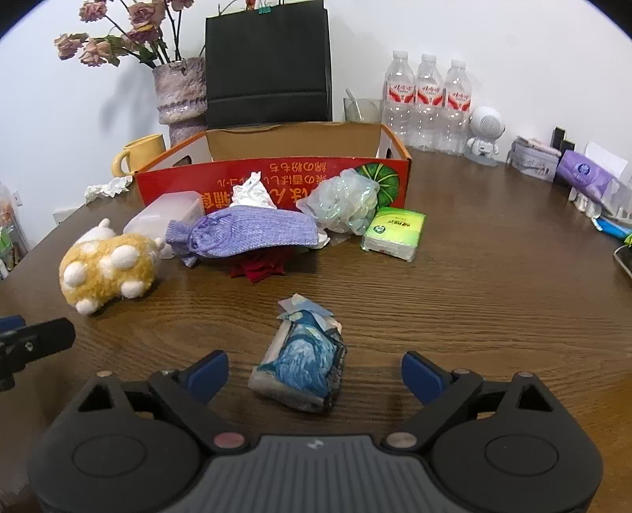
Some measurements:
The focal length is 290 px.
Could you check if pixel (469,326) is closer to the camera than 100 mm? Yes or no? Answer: No.
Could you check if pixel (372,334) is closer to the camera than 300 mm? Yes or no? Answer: Yes.
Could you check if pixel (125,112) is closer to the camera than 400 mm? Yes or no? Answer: No.
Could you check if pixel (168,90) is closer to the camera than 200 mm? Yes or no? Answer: No.
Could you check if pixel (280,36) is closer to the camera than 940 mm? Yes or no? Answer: Yes.
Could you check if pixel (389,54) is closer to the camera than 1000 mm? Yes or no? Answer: Yes.
